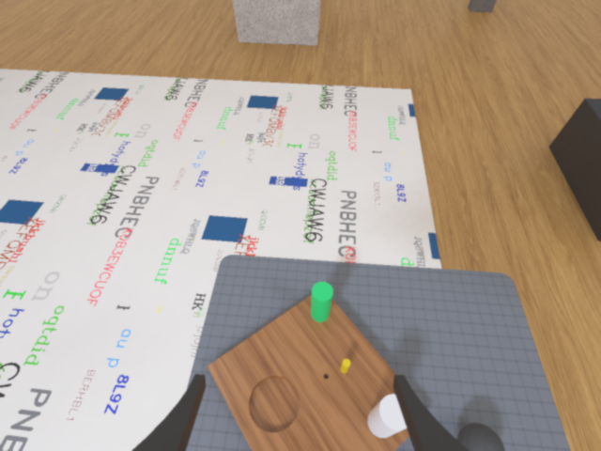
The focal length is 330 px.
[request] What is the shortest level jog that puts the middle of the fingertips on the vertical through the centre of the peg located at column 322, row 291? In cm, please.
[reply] 12
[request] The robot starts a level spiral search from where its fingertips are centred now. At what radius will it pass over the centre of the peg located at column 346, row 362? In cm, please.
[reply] 7
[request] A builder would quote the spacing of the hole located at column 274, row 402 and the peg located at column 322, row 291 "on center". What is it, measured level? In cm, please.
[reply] 11
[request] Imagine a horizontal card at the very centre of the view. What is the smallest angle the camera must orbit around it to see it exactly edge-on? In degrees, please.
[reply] 53
